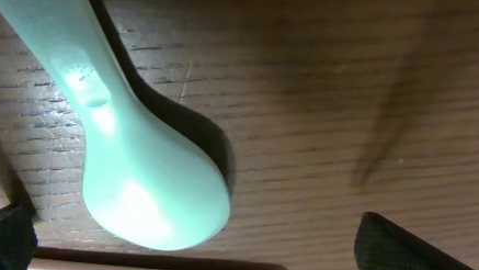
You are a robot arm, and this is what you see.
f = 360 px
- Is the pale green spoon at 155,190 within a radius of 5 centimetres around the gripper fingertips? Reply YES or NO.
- YES
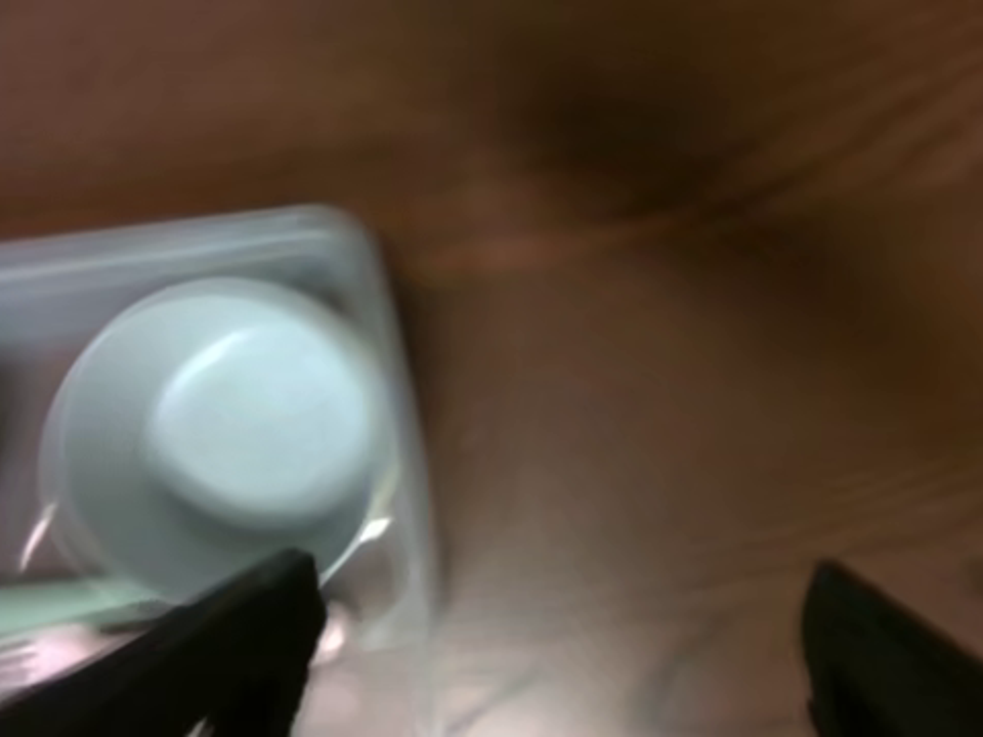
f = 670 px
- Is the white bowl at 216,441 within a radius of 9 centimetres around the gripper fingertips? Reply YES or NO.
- NO
